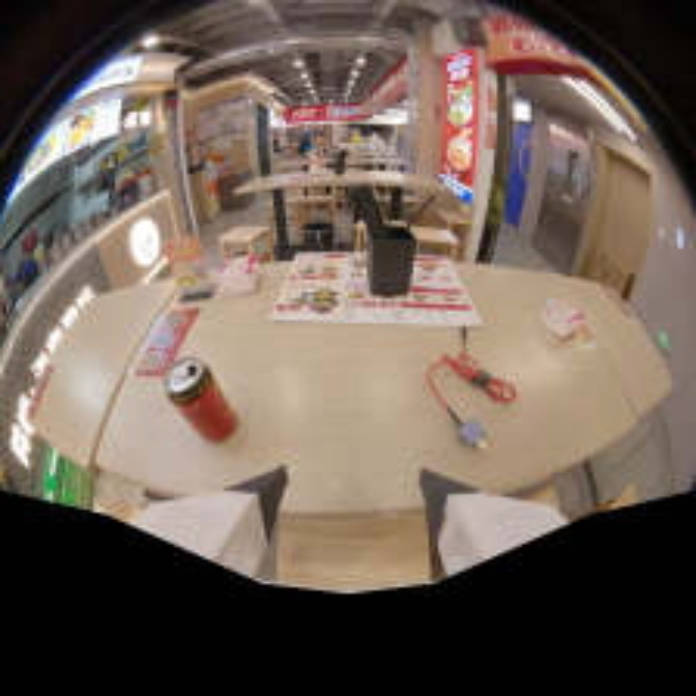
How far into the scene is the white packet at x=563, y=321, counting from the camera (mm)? Close to 469 mm.
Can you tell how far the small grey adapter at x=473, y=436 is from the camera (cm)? I'd estimate 31.2 cm.
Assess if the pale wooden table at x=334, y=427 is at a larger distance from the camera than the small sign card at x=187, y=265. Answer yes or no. no
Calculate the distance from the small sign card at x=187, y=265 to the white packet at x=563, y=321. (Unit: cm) About 88.5 cm.
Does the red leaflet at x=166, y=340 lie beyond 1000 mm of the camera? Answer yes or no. no
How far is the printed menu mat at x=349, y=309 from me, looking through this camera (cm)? 53.5 cm, roughly.
